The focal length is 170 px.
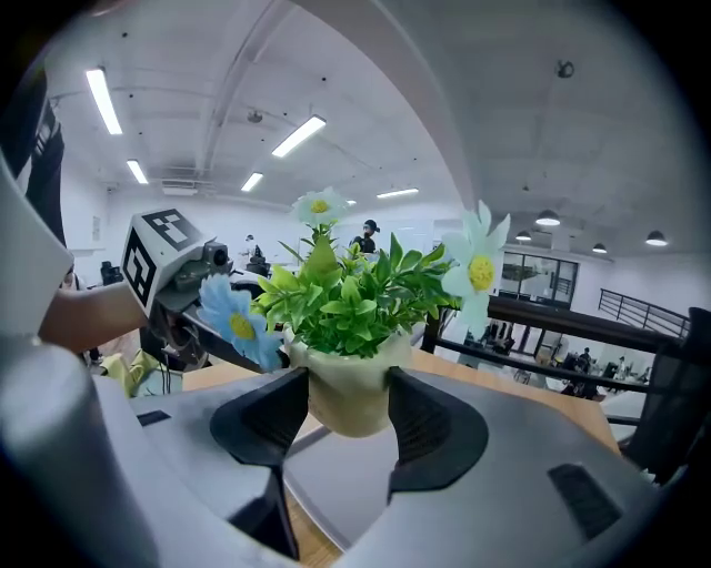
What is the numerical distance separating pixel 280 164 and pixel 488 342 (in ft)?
32.415

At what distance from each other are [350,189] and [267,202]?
2.919 m

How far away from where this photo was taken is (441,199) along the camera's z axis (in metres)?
4.363

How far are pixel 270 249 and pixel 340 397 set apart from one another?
630.5cm

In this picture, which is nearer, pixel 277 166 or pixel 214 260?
pixel 214 260

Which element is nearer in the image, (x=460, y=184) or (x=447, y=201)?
(x=460, y=184)

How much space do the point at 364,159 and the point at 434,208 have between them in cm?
248.9

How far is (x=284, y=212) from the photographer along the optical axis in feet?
18.543

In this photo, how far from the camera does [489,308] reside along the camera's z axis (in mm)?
519

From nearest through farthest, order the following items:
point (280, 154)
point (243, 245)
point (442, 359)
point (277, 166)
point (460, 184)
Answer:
point (442, 359), point (460, 184), point (280, 154), point (277, 166), point (243, 245)

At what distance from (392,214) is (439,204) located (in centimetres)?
157.2

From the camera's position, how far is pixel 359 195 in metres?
5.726

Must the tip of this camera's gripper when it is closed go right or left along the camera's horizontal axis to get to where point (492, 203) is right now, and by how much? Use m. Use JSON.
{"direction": "right", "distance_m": 4.526}

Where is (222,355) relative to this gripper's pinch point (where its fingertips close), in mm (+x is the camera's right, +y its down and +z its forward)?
(-99, 5, 7)

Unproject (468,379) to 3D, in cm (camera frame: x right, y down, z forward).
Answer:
(39.5, 31.8, 45.7)

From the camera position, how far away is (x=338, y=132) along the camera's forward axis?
271.8cm

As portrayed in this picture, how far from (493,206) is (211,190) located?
347.89 inches

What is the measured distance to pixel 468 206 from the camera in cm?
250.7

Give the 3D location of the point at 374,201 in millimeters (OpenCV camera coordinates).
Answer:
(856, -3051, 5650)

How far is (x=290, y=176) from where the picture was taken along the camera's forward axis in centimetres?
468.1

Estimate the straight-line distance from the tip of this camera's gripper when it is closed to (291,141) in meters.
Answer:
2.965

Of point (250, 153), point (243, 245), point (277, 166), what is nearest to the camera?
point (250, 153)

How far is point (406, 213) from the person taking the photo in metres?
5.088

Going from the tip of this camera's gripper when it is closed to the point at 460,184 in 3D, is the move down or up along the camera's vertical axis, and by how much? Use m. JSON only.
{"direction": "up", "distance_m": 1.371}

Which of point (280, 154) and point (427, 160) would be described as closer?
point (280, 154)

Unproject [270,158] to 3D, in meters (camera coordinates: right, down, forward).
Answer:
(-2.081, -3.313, 3.488)

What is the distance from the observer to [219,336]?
0.109m
